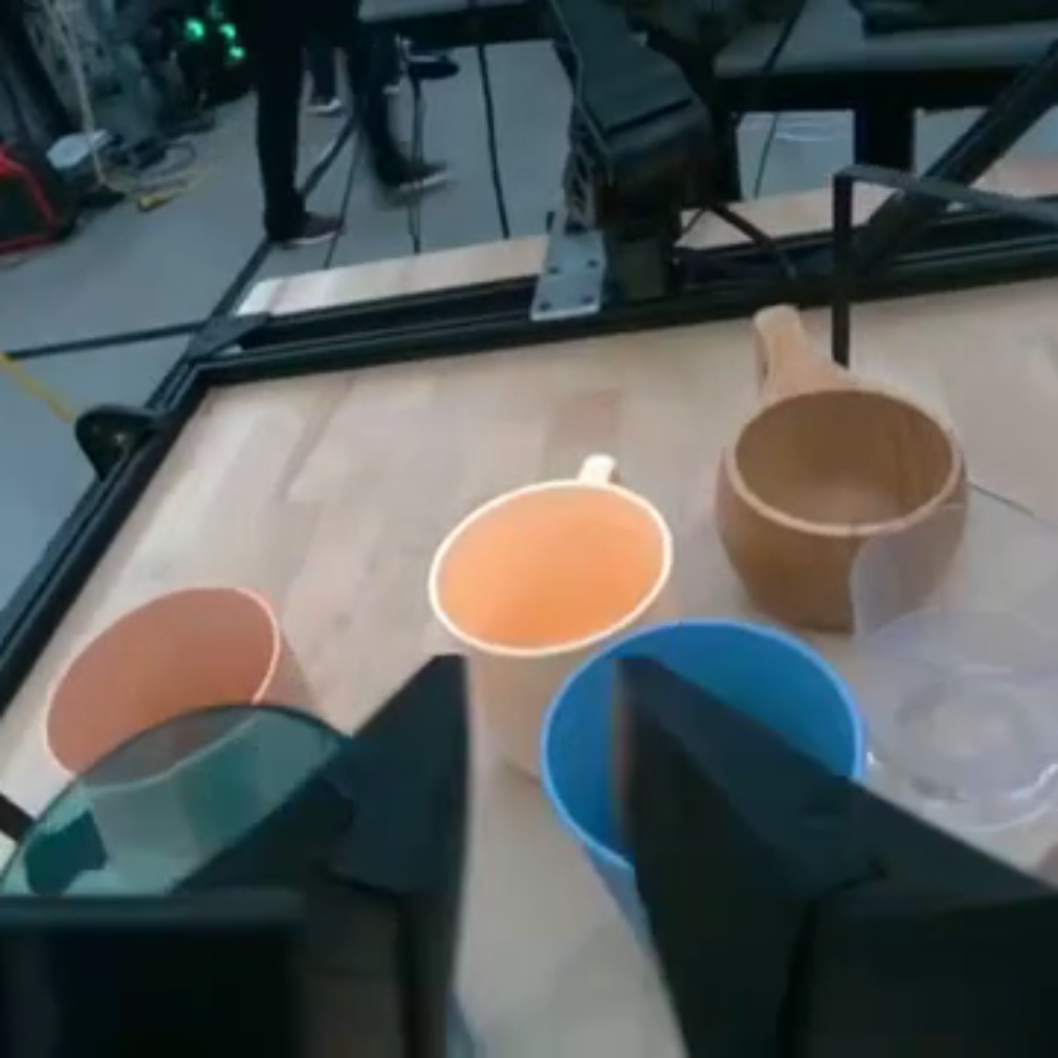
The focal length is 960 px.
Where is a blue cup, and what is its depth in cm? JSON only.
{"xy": [736, 659], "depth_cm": 26.9}
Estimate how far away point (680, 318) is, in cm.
66.8
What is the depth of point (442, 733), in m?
0.083
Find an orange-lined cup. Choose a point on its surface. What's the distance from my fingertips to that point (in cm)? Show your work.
Where the fingertips would meet: pixel (542, 704), depth ~ 11.0 cm
Orange-lined cup: pixel (189, 656), depth ~ 31.9 cm
Forward = object depth - fingertip depth = 31.9 - 11.0 = 20.9 cm
Right of the fingertips ~ -9.9 cm
Down from the fingertips ~ 2.1 cm
Distance = sqrt(forward**2 + right**2 + down**2) = sqrt(20.9**2 + (-9.9)**2 + 2.1**2) = 23.2 cm
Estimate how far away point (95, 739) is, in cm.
29.5
